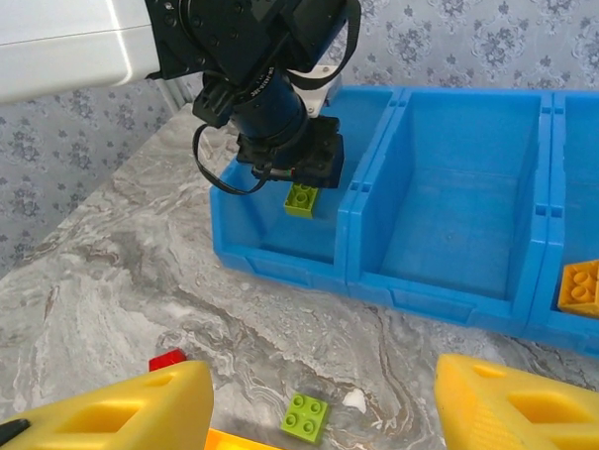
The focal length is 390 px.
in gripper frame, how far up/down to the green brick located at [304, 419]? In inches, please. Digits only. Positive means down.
+8
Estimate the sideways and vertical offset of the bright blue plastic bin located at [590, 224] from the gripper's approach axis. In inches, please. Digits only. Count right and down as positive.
+11, +4
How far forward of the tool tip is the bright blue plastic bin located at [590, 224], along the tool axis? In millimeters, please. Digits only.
297
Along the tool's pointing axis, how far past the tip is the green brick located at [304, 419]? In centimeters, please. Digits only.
15
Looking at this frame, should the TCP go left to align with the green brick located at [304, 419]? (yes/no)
yes
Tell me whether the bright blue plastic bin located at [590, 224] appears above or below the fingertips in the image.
above
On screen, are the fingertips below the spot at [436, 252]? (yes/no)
yes
